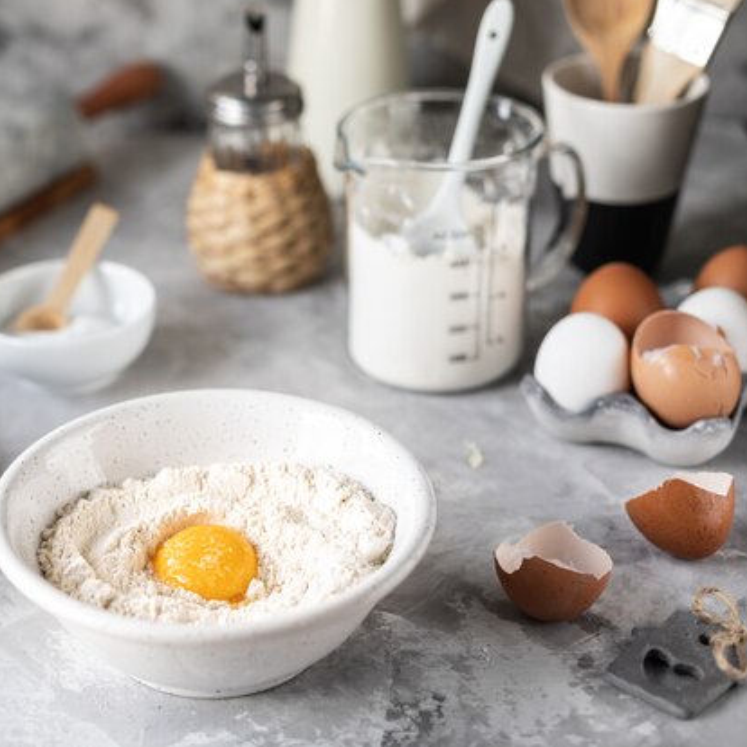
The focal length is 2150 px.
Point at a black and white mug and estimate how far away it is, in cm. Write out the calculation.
Location: (621, 161)
Endpoints: (583, 55), (648, 271)
Size in the image = √((648 - 583)² + (271 - 55)²) = 226 px
True size ≈ 11.4 cm
Distance from the camera = focal length · true size / size in the image = 2150 · 11.4 / 226 = 108.5 cm
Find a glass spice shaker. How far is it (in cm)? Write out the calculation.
Location: (257, 183)
Endpoints: (249, 9), (264, 291)
Size in the image = √((264 - 249)² + (291 - 9)²) = 282 px
True size ≈ 14.6 cm
Distance from the camera = focal length · true size / size in the image = 2150 · 14.6 / 282 = 111.3 cm
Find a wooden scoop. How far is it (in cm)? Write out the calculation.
Location: (71, 273)
Endpoints: (35, 331), (110, 210)
Size in the image = √((110 - 35)² + (331 - 210)²) = 142 px
True size ≈ 7.2 cm
Distance from the camera = focal length · true size / size in the image = 2150 · 7.2 / 142 = 109.0 cm
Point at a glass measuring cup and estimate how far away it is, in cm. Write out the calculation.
Location: (428, 278)
Endpoints: (435, 390), (453, 94)
Size in the image = √((453 - 435)² + (390 - 94)²) = 297 px
True size ≈ 14.2 cm
Distance from the camera = focal length · true size / size in the image = 2150 · 14.2 / 297 = 102.8 cm
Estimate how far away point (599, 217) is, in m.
1.097
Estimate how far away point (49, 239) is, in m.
1.209
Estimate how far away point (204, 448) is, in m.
0.924
